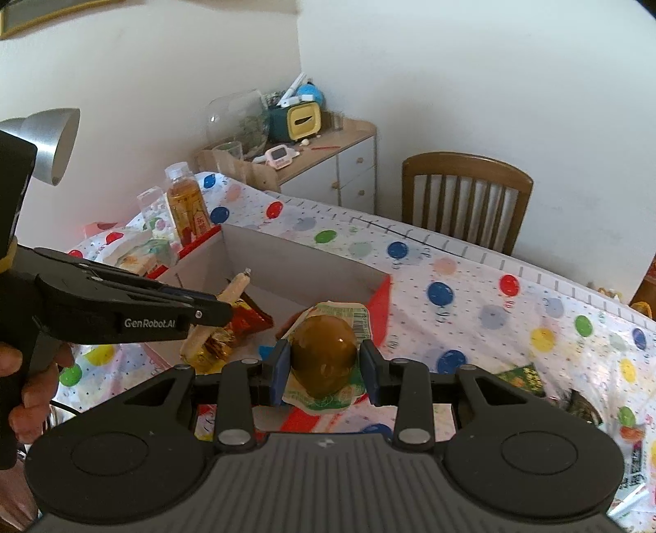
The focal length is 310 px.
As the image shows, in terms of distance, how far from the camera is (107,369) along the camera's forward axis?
35.8 cm

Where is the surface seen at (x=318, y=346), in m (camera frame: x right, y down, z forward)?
(-0.003, 0.033, 0.136)

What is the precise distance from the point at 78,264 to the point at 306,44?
1312mm

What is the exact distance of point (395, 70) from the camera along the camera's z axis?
93.6 cm

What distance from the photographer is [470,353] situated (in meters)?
0.359

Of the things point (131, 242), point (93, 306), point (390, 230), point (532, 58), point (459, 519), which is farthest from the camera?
point (532, 58)

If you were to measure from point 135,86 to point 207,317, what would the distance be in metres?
0.829

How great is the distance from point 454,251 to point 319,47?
1.053m

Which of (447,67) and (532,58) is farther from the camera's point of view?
(447,67)

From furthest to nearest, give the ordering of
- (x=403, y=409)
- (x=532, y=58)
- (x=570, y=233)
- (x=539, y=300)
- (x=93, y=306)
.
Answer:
(x=570, y=233) > (x=532, y=58) > (x=539, y=300) > (x=93, y=306) > (x=403, y=409)

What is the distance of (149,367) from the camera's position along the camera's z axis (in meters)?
0.371

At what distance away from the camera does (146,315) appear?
0.127 m

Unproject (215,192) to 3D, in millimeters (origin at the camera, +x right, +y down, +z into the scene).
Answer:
(-265, -196, 694)

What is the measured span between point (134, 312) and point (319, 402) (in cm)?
9.7

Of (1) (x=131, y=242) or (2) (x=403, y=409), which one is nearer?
(2) (x=403, y=409)

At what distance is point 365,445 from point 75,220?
2.916 feet

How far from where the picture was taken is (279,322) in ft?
1.400

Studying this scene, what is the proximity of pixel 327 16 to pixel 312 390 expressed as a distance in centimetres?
133.5

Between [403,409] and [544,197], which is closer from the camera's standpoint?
[403,409]

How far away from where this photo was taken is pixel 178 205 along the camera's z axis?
0.495 meters

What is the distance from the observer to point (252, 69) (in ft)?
3.014

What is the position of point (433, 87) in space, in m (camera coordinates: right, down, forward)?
(0.391, -0.668, 0.902)

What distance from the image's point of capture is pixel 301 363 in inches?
5.40
